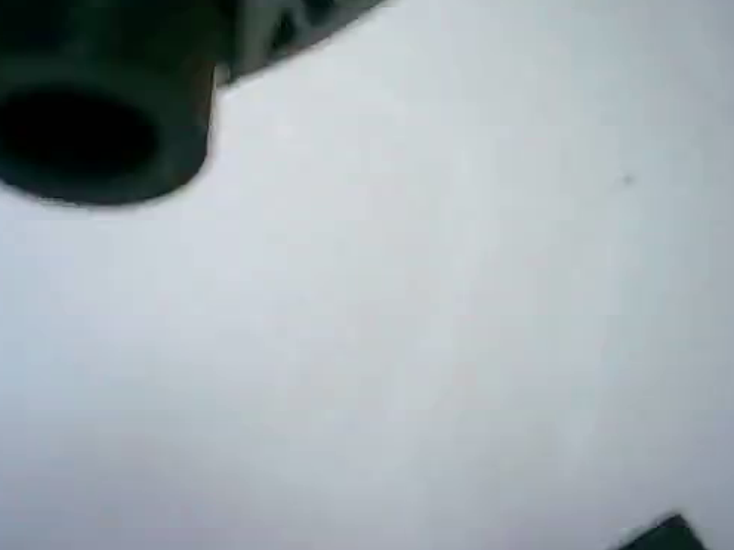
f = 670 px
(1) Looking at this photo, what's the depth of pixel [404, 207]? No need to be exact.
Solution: About 19 cm
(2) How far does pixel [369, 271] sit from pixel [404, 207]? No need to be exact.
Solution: About 2 cm
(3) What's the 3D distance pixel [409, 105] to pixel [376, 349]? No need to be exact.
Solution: About 7 cm
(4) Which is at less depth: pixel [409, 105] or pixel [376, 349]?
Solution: Pixel [409, 105]
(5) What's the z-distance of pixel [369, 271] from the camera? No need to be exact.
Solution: About 19 cm
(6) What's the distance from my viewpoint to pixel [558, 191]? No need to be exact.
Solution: About 18 cm
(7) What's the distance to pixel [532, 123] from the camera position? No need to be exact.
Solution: About 18 cm
